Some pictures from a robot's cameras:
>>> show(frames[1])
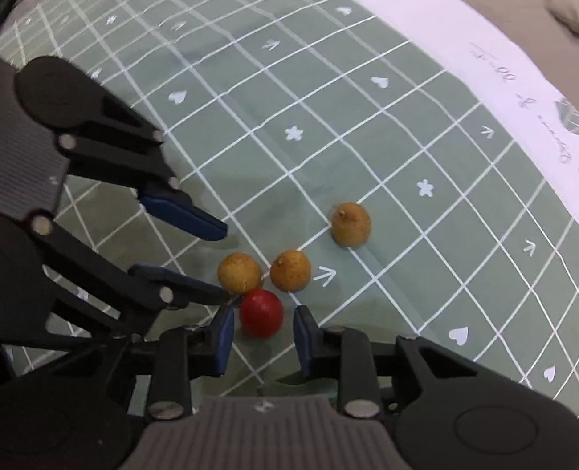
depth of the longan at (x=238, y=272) 0.198 m.
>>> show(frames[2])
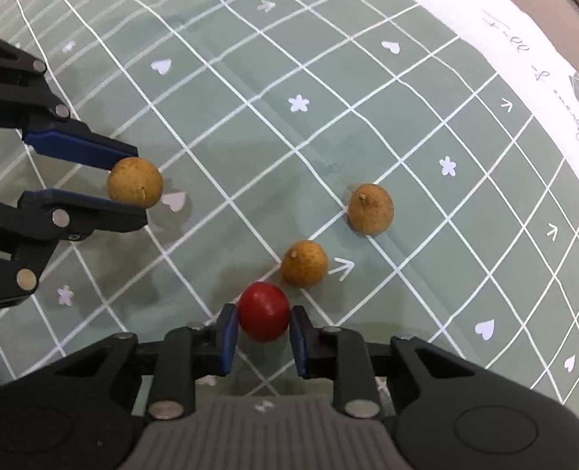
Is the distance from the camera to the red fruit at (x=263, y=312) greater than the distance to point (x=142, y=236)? Nope.
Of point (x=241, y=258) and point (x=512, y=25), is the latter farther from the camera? Yep.
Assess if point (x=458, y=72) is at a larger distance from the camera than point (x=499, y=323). Yep.
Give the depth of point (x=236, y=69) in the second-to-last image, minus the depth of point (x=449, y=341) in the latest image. 0.085 m.
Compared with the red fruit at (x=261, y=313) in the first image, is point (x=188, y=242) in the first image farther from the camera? Yep.
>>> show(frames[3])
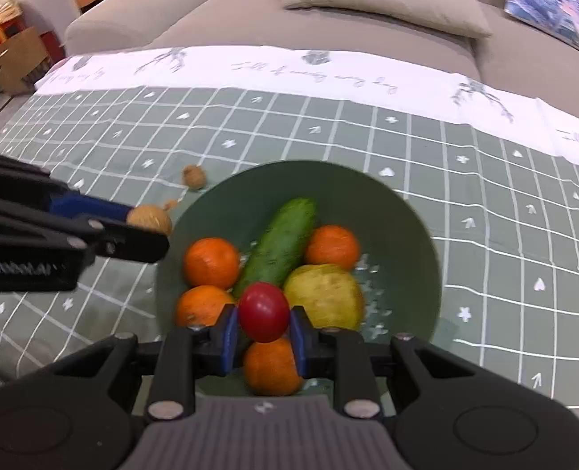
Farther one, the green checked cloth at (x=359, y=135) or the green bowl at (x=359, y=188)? The green checked cloth.
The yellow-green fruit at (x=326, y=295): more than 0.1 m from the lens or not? Yep.
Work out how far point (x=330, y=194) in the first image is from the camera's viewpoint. 0.234 m.
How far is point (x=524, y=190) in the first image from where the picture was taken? 0.239 m.
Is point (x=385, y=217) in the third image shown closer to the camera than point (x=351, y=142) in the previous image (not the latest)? Nope.
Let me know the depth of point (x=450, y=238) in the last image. 0.308 m.
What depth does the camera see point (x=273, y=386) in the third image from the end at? 0.197 m.
